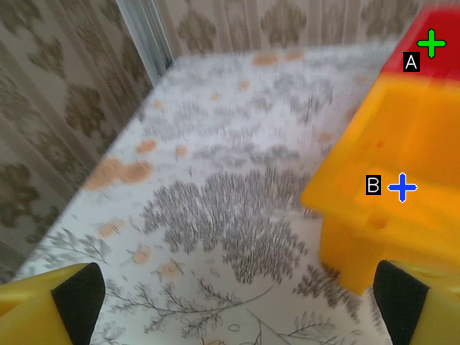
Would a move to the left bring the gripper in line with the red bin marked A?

nope

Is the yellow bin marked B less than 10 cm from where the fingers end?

nope

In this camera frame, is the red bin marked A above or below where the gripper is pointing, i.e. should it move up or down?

up

